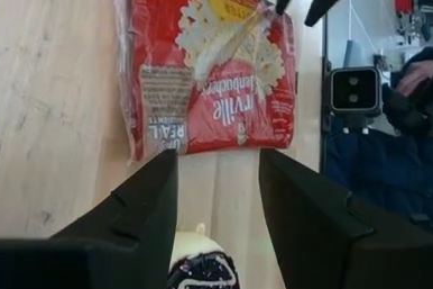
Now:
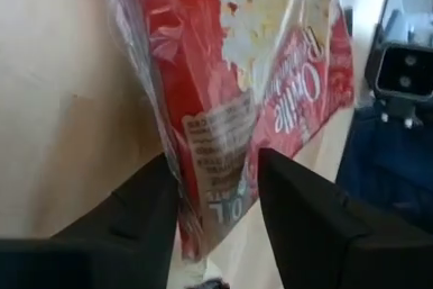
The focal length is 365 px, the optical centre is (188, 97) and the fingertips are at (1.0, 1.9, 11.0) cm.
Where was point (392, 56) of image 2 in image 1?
[339, 80]
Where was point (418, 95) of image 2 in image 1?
[366, 107]
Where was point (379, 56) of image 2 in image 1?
[330, 81]
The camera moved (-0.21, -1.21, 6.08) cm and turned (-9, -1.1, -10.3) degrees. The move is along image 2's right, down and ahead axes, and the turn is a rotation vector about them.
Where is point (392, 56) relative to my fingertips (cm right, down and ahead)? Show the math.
In image 1: (339, 80)
Lens distortion: small
Corrected for the turn = (339, 80) rotated by (9, 1.1, 10.3) degrees = (355, 50)
Disparity in x = 355 − 392 = -37 px
Pixels from centre = 355 − 188 = 167 px
Depth = (focal length × move right − pixels from centre × move ahead) ÷ disparity = (365 × (-0.21) − 167 × 6.08) ÷ (-37) = (-76.65 − 1015.36) ÷ (-37) = -1092.01 ÷ (-37) = 29.5 cm
Right of the camera ≈ 16.7 cm
Down from the camera ≈ -3.4 cm
From the fingertips = (right, down, depth) − fingertips = (16.7, -3.4, 29.5) − (1.0, 1.9, 11.0) = (15.7, -5.3, 18.5) cm
Between the fingers? no
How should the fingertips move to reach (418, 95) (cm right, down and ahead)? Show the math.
In image 1: (366, 107)
Lens distortion: small
Corrected for the turn = (366, 107) rotated by (9, 1.1, 10.3) degrees = (375, 82)
Disparity in x = 375 − 418 = -43 px
Pixels from centre = 375 − 188 = 187 px
Depth = (focal length × move right − pixels from centre × move ahead) ÷ disparity = (365 × (-0.21) − 187 × 6.08) ÷ (-43) = (-76.65 − 1136.96) ÷ (-43) = -1213.61 ÷ (-43) = 28.2 cm
Right of the camera ≈ 18.1 cm
Down from the camera ≈ -0.2 cm
From the fingertips = (right, down, depth) − fingertips = (18.1, -0.2, 28.2) − (1.0, 1.9, 11.0) = (17.1, -2.1, 17.2) cm
Between the fingers? no
